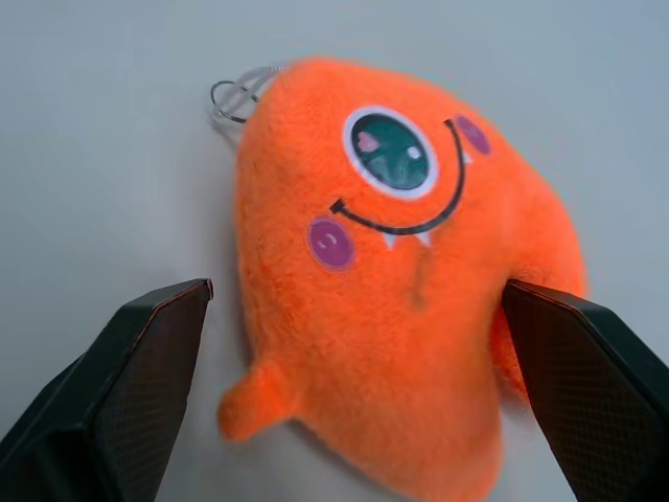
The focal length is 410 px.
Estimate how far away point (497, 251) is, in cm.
10.1
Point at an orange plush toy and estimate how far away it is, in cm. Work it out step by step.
Location: (391, 213)
Opposite edges: (336, 450), (451, 97)
Apparent span = sqrt((451 - 336)**2 + (450 - 97)**2) = 371 px
True span ~ 9.1 cm
Distance from the camera = focal length * true span / apparent span = 410 * 9.1 / 371 = 10.1 cm
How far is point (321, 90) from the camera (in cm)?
9.8
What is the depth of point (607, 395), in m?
0.063
